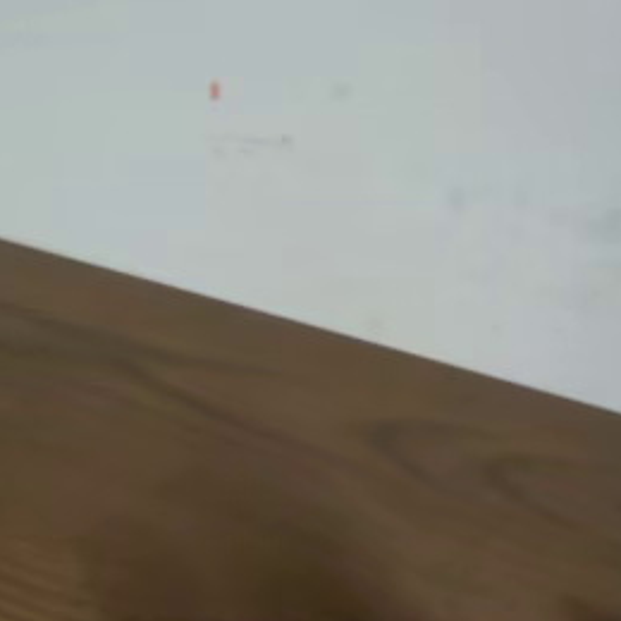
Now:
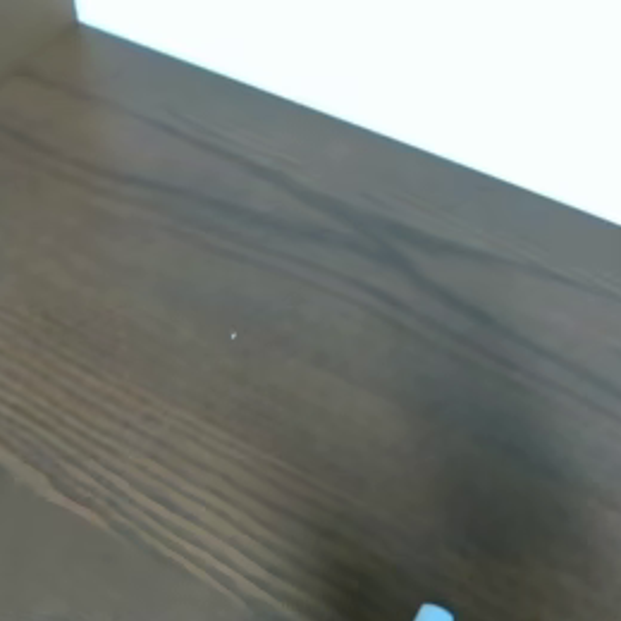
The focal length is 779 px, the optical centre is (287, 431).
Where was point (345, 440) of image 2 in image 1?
[90, 522]
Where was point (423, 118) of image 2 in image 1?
[150, 257]
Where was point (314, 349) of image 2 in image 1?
[59, 449]
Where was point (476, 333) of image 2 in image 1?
[206, 423]
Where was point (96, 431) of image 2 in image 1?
out of view
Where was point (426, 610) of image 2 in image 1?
out of view
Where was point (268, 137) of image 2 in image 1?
[14, 280]
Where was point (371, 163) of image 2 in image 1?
[108, 296]
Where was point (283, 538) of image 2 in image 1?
[33, 613]
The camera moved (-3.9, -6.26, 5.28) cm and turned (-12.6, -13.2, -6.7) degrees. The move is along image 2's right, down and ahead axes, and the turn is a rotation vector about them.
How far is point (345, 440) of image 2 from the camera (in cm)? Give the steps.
Same point in image 1: (90, 522)
Lens distortion: small
Corrected for the turn = (90, 522) rotated by (12.6, 13.2, 6.7) degrees = (275, 337)
Parallax in y = 337 - 440 = -103 px
Pixels from centre = 337 - 431 = -94 px
Depth = (focal length · move down - pixels from centre · move ahead) / parallax = (779 · (-6.26) - (-94) · 5.28) / (-103) = (-4876.54 - (-496.32)) / (-103) = -4380.22 / (-103) = 42.5 cm
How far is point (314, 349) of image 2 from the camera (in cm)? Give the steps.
Same point in image 1: (59, 449)
Lens distortion: small
Corrected for the turn = (59, 449) rotated by (12.6, 13.2, 6.7) degrees = (252, 262)
Parallax in y = 262 - 349 = -87 px
Pixels from centre = 262 - 431 = -169 px
Depth = (focal length · move down - pixels from centre · move ahead) / parallax = (779 · (-6.26) - (-169) · 5.28) / (-87) = (-4876.54 - (-892.32)) / (-87) = -3984.22 / (-87) = 45.8 cm
